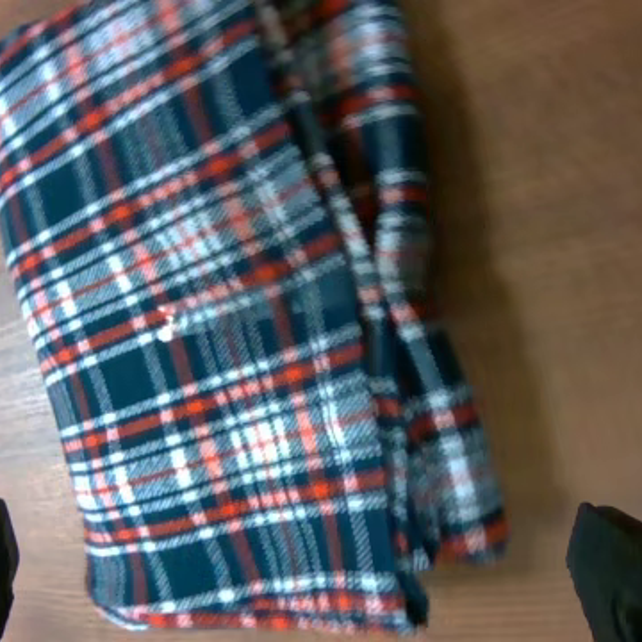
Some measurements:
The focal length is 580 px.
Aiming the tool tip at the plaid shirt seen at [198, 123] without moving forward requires 37 millimeters to the left and 50 millimeters up.
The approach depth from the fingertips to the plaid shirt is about 131 millimeters.
